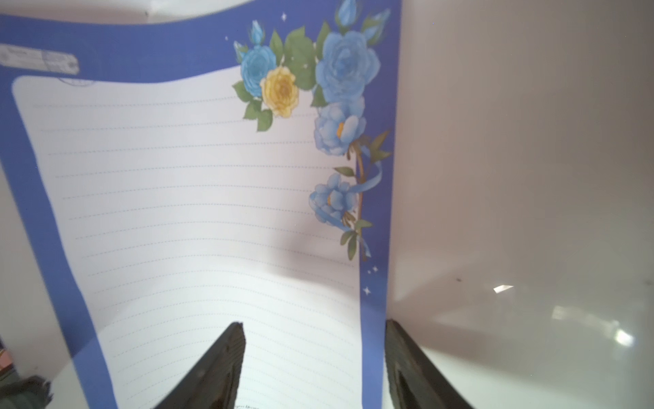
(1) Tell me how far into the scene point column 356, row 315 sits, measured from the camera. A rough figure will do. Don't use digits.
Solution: four inches
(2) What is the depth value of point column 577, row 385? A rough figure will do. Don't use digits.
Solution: three inches
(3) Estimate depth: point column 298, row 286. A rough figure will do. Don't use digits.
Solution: five inches
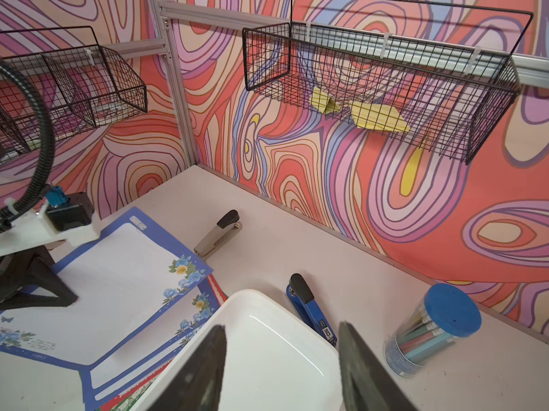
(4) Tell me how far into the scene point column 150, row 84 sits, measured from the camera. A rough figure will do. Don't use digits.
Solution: twenty-eight inches
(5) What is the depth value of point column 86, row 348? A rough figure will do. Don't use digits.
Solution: fifteen inches
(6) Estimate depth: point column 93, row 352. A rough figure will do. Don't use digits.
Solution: fifteen inches
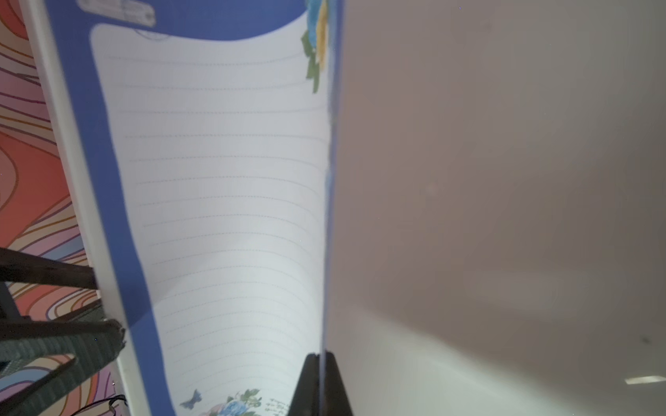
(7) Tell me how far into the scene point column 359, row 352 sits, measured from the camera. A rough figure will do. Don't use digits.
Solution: five inches
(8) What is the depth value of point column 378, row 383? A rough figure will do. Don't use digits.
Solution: five inches
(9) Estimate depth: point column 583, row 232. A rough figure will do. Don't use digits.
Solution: three inches
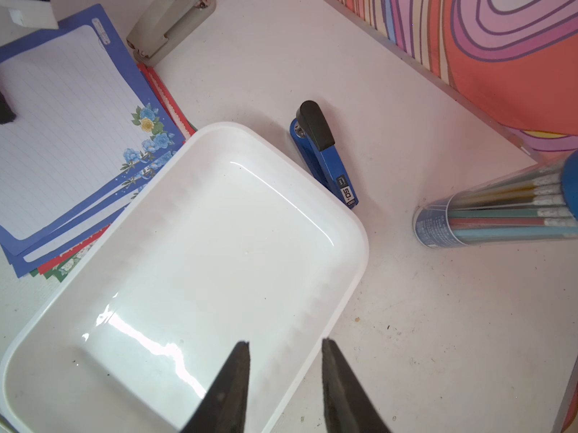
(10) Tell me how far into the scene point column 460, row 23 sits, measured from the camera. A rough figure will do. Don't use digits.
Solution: fifteen inches
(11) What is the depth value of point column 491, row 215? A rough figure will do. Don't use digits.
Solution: ten inches
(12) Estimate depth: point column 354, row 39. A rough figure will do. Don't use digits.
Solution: sixteen inches
